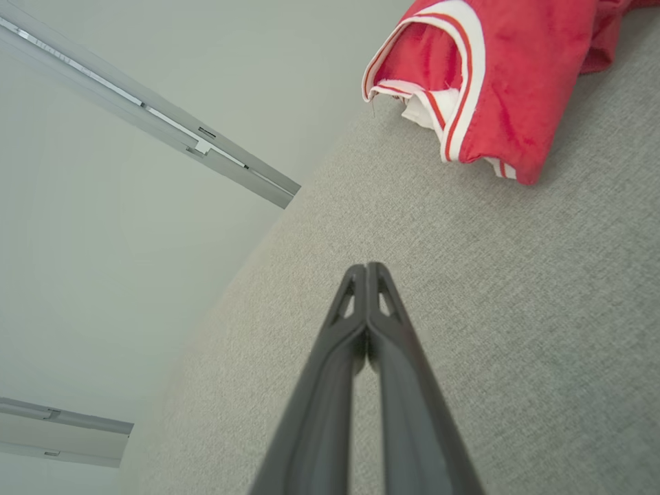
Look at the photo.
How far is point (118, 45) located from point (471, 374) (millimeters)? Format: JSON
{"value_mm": 743}
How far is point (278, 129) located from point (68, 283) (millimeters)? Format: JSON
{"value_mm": 617}
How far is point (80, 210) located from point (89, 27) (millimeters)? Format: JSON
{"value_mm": 356}
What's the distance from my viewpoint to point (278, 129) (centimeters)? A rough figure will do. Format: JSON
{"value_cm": 73}
